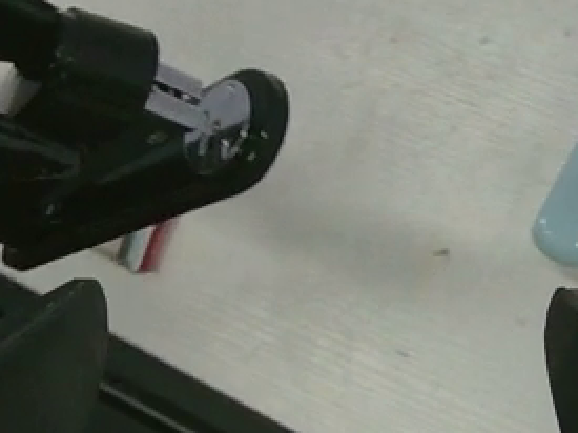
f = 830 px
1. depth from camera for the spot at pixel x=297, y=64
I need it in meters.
0.412 metres
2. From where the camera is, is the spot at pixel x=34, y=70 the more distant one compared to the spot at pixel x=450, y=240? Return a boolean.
False
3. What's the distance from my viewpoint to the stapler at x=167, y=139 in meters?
0.222 metres
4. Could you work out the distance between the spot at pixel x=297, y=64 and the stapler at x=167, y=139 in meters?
0.201 metres
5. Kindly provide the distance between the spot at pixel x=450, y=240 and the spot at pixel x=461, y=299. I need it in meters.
0.027 metres
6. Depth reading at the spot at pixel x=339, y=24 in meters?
0.405 metres
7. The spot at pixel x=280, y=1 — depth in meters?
0.418 metres
